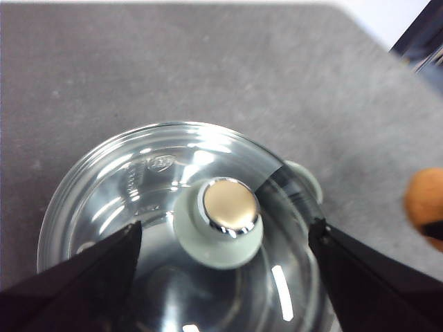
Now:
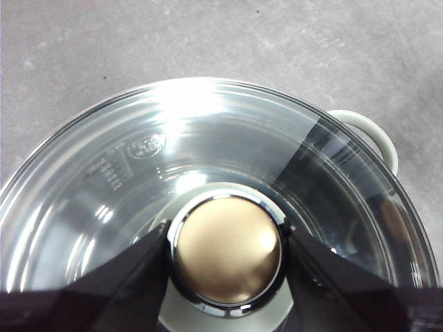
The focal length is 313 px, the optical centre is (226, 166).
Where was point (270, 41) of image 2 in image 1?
[243, 115]
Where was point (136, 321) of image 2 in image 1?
on the gripper
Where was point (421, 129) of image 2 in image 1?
[342, 194]
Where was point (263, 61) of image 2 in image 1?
[236, 127]
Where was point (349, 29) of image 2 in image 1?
[298, 118]
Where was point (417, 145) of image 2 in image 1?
[339, 204]
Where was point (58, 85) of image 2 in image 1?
[78, 114]
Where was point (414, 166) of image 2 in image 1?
[336, 218]
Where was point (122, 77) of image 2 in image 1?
[130, 118]
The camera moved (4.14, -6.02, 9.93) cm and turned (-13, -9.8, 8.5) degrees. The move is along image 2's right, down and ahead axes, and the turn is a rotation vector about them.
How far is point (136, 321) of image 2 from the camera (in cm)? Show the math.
Match in image 1: it moves with the camera, so can't triangulate
Depth ≈ 8.8 cm
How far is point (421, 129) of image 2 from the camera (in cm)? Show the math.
Match in image 1: (342, 194)
Lens distortion: small
Without the rotation = (342, 194) rotated by (13, 9.8, -8.5) degrees = (407, 98)
Parallax in y = 98 − 129 = -31 px
Pixels from centre = 98 − 166 = -68 px
Depth = (focal length × move down − pixels from centre × move ahead) / parallax = (313 × (-6.02) − (-68) × 9.93) / (-31) = (-1884.26 − (-675.24)) / (-31) = -1209.02 / (-31) = 39.0 cm
